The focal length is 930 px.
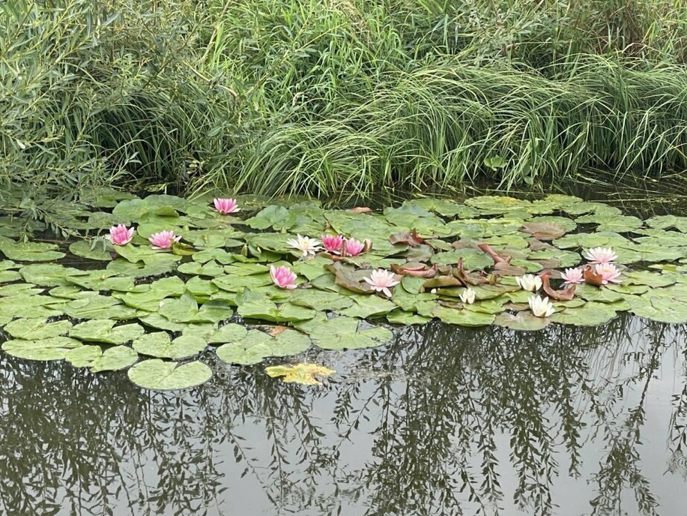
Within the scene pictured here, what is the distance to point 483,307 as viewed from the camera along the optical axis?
315 centimetres

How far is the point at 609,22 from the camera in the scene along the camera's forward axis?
5.46 meters

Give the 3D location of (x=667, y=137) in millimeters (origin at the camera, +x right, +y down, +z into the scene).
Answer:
(1765, -654, 5055)

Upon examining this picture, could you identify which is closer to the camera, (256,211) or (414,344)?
(414,344)

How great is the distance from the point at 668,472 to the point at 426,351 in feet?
2.81

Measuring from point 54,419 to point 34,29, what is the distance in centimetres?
176

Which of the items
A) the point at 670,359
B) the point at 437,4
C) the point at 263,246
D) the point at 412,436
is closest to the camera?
the point at 412,436

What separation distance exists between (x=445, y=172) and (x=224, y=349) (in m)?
2.15

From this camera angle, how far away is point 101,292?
10.6 feet

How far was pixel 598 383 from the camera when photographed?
2.80 metres

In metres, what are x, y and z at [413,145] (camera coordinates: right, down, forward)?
(0.36, -0.58, 4.76)

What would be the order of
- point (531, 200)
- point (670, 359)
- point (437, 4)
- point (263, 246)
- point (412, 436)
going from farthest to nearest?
point (437, 4)
point (531, 200)
point (263, 246)
point (670, 359)
point (412, 436)

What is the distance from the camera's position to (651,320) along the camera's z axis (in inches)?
126

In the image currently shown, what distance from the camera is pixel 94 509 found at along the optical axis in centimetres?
218

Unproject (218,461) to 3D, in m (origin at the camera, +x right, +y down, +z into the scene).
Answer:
(-0.32, 0.51, 2.36)

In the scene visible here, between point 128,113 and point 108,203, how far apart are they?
0.55 m

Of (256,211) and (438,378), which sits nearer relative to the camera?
(438,378)

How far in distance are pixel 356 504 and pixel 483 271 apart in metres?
1.43

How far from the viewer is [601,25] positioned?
548cm

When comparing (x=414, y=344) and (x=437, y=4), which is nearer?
(x=414, y=344)

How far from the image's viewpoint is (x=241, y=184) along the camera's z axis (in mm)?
4403

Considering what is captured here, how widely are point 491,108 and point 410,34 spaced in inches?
36.5

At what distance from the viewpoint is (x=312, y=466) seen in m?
2.36
